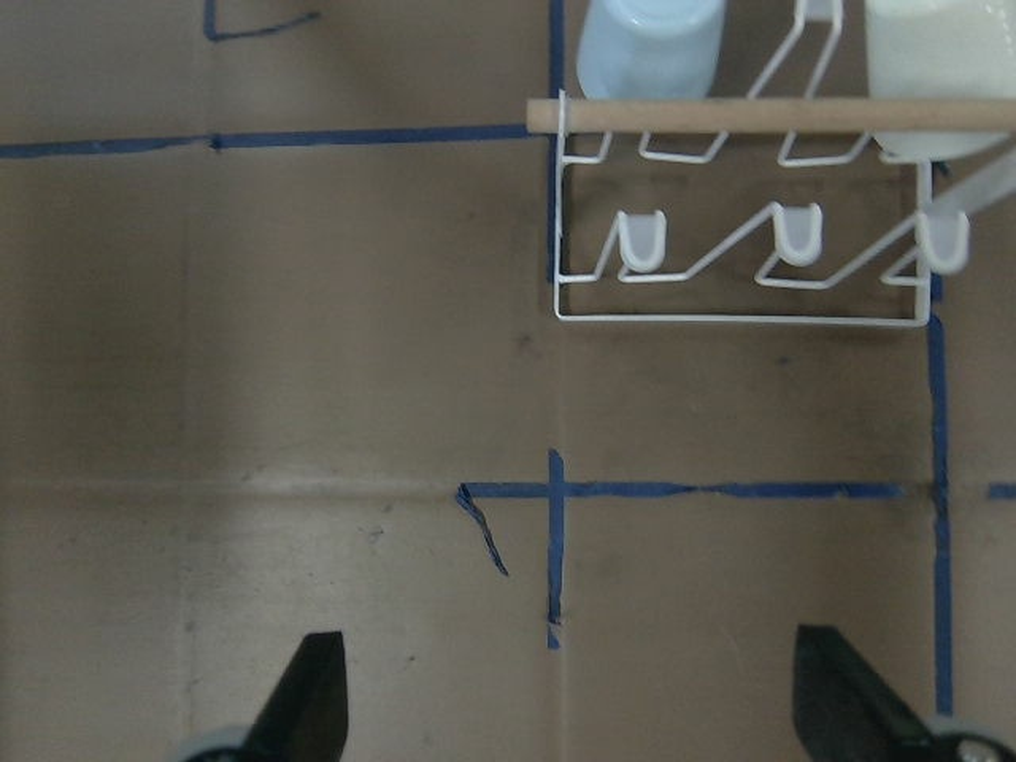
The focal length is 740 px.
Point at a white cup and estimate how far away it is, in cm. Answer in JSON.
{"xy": [643, 48], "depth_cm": 33.8}
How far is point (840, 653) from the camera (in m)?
0.132
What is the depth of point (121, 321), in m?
0.505
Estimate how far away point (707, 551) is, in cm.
46.8
